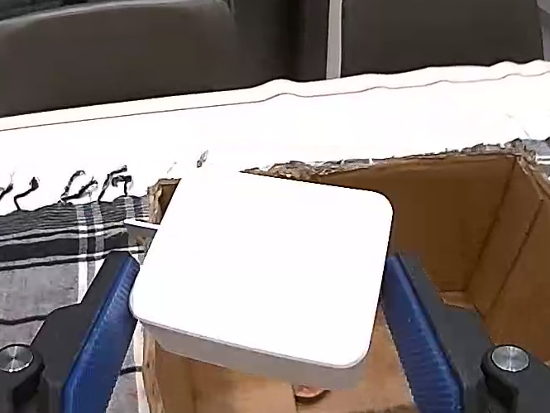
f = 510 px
Can I get the width of the white square box located at (259, 276)?
5.1 cm.
